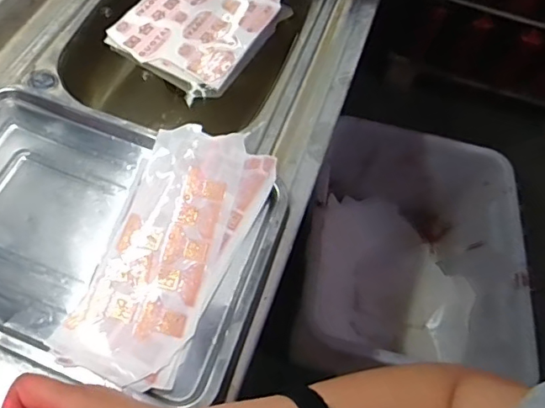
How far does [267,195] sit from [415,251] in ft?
3.00

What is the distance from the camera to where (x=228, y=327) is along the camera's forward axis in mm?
474

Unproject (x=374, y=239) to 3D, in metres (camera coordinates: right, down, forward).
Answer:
(0.243, 0.089, 1.345)

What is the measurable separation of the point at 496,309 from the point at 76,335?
0.93 metres

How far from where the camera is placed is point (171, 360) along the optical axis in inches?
17.79

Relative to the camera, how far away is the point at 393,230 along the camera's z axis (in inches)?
54.65

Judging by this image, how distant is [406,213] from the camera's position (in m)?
1.44

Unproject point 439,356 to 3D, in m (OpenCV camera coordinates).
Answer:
(0.347, 0.328, 1.186)

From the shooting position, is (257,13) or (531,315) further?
(531,315)

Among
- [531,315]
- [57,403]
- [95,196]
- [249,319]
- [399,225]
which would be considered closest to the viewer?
[57,403]

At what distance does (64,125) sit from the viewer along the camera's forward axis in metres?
0.57

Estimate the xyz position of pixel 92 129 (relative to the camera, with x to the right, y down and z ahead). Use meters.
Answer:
(-0.213, -0.089, 0.578)

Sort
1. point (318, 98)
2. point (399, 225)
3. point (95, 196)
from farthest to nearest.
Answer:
point (399, 225) > point (318, 98) > point (95, 196)

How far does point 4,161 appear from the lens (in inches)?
21.09

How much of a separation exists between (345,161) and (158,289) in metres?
0.91

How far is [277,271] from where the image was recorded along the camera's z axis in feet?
1.73

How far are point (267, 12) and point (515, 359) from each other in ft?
2.57

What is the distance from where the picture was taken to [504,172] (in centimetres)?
129.6

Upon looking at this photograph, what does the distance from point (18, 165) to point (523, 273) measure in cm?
97.7

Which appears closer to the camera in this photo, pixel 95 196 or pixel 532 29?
pixel 95 196

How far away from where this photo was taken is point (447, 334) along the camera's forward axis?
1203 mm

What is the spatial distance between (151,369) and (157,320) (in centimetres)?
4.7

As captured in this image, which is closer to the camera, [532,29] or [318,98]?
[318,98]
